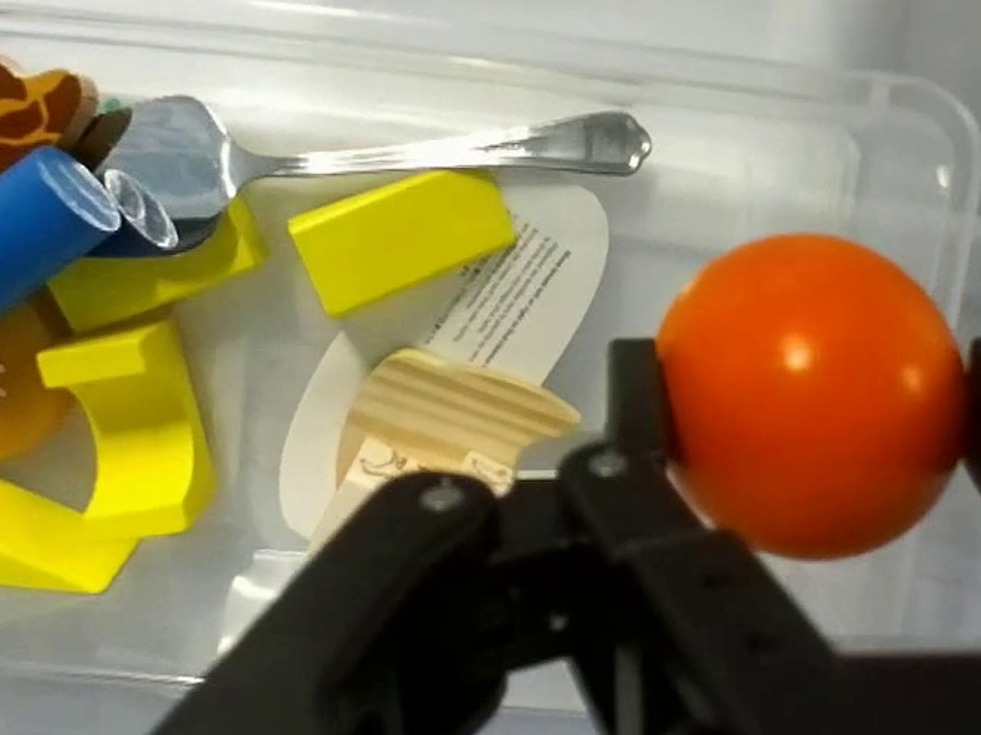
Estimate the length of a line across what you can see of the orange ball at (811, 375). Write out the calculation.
Real span ≈ 4.8 cm
Edges: (794, 234), (835, 560)
Span in the image = √((835 - 794)² + (560 - 234)²) = 329 px
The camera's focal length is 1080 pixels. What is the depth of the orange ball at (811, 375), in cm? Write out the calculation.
Depth = focal length · real span / span in the image = 1080 · 4.8 / 329 = 15.8 cm
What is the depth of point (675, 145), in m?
0.335
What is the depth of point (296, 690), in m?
0.089
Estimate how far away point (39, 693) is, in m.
0.372
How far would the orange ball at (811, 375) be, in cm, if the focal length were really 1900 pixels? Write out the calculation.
Depth = focal length · real span / span in the image = 1900 · 4.8 / 329 = 27.7 cm
